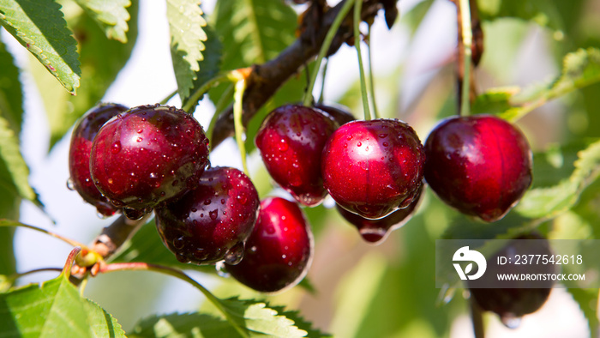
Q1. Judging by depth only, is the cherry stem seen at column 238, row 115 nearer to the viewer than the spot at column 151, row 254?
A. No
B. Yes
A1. B

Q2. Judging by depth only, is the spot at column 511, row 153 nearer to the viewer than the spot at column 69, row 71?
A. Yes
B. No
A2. B

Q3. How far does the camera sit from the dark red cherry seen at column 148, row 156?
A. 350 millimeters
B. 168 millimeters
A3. B

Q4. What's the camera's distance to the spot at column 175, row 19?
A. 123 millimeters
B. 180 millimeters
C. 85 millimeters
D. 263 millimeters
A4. B

